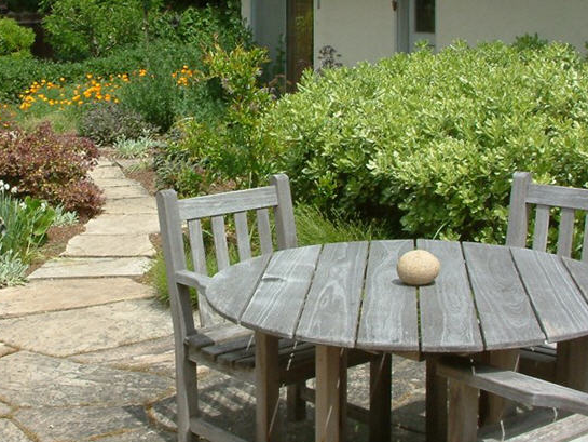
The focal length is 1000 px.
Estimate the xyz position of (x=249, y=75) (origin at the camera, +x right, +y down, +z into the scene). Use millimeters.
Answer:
(-288, -951, 6493)

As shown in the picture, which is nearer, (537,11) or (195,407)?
(195,407)

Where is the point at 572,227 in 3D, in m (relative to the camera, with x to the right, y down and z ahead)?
(1.10, 0.02, 4.05)

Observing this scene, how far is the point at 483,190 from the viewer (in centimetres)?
537

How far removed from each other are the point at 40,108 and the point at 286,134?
6.30 m

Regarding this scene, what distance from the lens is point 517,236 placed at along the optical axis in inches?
164

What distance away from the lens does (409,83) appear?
6844mm

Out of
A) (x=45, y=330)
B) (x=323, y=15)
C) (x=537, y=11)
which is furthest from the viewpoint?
(x=323, y=15)

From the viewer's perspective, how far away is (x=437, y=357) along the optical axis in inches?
122

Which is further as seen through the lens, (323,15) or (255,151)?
(323,15)

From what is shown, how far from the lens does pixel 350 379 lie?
469 cm

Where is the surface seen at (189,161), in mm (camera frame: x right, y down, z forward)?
(-954, -541, 9064)

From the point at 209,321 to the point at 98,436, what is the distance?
0.64 metres

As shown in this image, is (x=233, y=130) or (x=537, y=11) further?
(x=537, y=11)

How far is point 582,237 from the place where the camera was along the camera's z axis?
5.06 m

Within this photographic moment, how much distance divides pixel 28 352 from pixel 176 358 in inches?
58.2

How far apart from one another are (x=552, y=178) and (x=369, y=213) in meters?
1.48

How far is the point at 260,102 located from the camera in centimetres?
672

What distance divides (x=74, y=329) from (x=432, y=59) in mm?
3545

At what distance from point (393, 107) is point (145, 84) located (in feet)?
20.5

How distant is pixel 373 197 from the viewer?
6.19m

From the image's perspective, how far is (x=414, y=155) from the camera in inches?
220

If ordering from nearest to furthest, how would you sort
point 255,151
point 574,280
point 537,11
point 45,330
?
1. point 574,280
2. point 45,330
3. point 255,151
4. point 537,11
